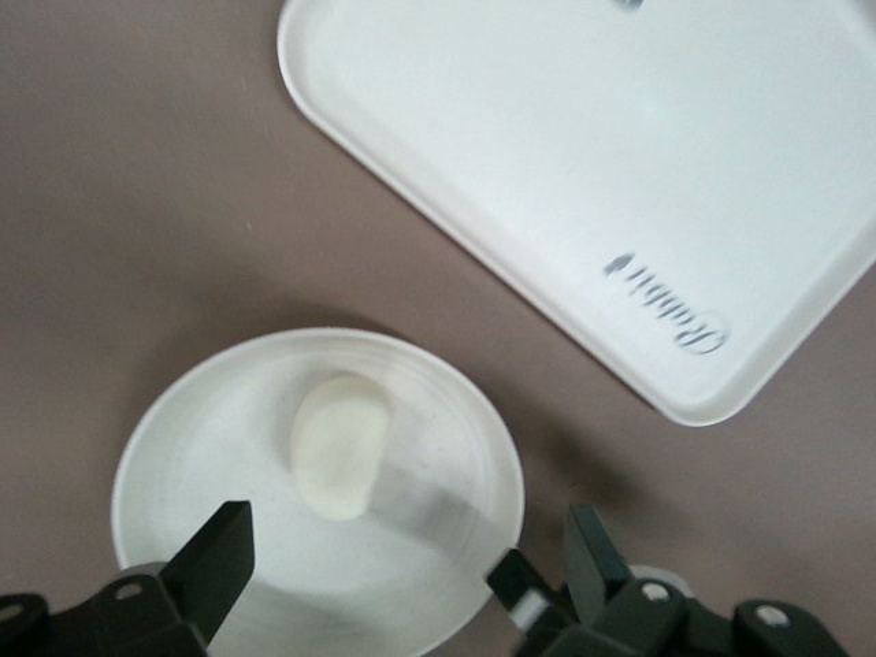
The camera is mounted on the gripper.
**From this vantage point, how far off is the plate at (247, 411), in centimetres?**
25.3 centimetres

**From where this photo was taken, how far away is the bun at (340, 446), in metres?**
0.260 metres

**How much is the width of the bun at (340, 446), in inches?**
1.9 inches

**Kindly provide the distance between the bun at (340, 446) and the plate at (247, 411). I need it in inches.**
1.9 inches

